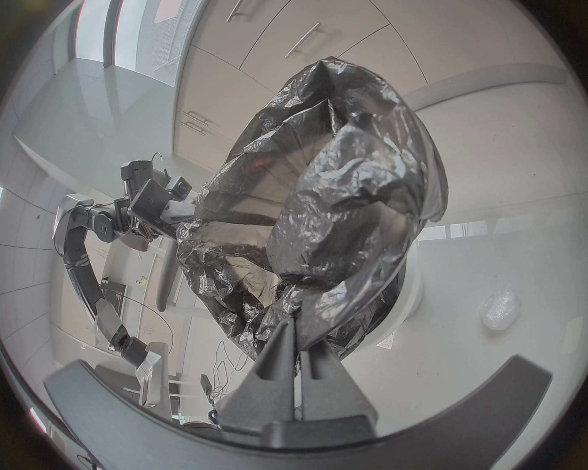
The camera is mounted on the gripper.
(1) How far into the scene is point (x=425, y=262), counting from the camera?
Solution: 29.8 cm.
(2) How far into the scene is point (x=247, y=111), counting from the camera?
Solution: 56.5 cm.
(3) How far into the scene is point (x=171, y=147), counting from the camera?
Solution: 81.8 cm.
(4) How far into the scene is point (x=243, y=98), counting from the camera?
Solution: 50.0 cm.
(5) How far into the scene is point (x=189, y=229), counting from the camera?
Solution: 15.4 cm.
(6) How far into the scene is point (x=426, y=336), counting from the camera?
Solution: 23.4 cm.
